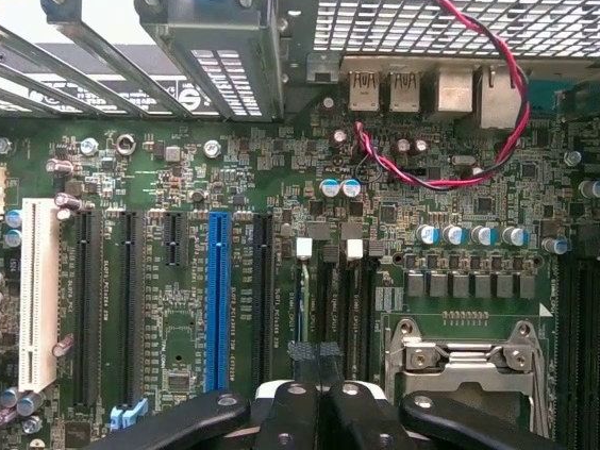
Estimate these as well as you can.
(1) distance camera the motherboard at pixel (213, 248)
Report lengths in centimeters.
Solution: 19.0 centimeters
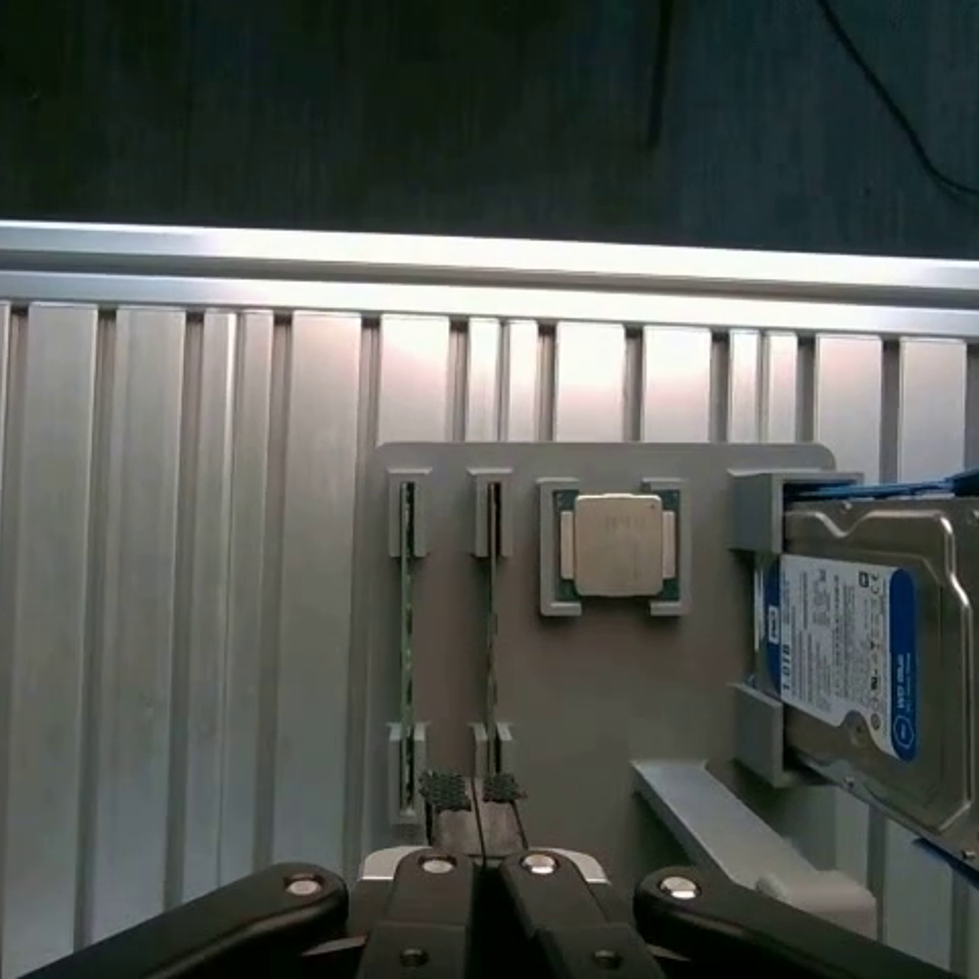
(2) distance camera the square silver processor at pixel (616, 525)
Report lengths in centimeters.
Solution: 34.2 centimeters
